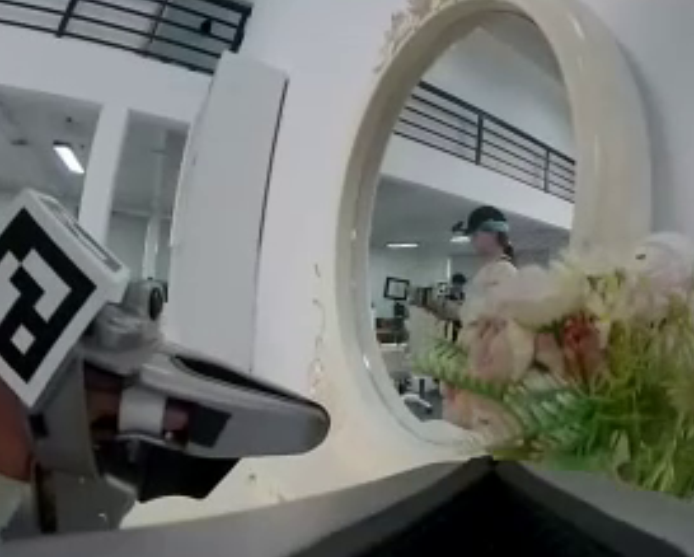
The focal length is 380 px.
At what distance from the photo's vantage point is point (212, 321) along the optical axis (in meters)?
1.307

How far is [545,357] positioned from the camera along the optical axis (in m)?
0.151

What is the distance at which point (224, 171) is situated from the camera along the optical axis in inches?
51.96

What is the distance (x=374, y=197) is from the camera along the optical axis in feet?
2.207

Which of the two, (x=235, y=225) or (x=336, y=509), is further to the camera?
(x=235, y=225)

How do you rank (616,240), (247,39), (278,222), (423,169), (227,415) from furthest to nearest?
(247,39) > (278,222) > (423,169) > (616,240) > (227,415)

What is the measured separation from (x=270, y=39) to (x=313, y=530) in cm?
235.9

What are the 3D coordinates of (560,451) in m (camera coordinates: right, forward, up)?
(0.087, 0.140, -0.078)

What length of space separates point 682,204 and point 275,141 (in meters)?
1.337

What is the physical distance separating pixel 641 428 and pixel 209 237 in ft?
4.332

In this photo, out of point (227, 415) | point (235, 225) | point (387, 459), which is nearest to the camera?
point (227, 415)

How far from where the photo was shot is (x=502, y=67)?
41.6 cm

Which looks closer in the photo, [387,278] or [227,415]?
[227,415]

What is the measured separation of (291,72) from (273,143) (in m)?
0.277

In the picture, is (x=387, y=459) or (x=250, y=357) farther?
(x=250, y=357)

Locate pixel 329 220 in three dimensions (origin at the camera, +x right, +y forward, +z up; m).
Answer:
(-0.033, 0.697, 0.102)

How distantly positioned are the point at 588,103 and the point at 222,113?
4.230 feet

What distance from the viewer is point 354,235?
2.206 feet

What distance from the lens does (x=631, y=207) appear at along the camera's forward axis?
0.223 meters

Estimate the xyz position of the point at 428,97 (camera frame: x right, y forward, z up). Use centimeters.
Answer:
(11.2, 56.4, 28.2)

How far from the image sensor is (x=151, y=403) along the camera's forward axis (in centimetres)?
18.9

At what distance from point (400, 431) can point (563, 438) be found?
0.383 m

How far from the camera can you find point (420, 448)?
0.440m
